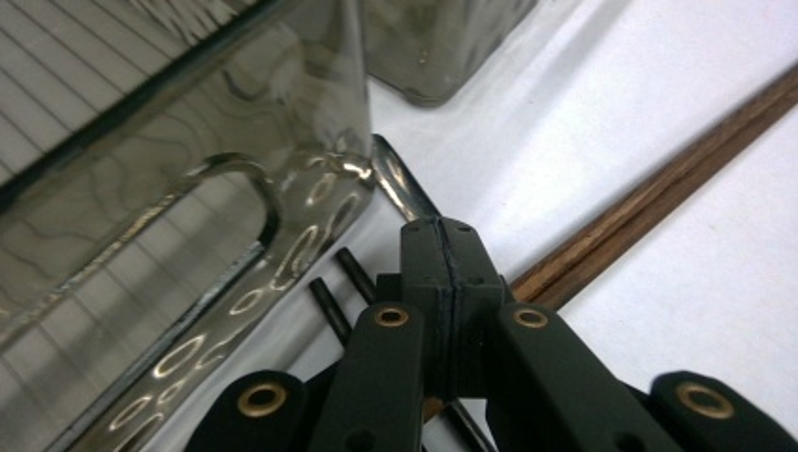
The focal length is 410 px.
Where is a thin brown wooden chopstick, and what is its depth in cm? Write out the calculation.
Pixel: (558, 277)
Opposite edges: (652, 176), (675, 206)
Size in pixels = √((675 − 652)² + (206 − 176)²) = 38 px
Physical size ≈ 1.1 cm
Depth = focal length × physical size / size in pixels = 410 × 1.1 / 38 = 11.9 cm
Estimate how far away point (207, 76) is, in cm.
4.9
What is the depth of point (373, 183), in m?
0.122
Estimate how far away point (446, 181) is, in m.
0.131
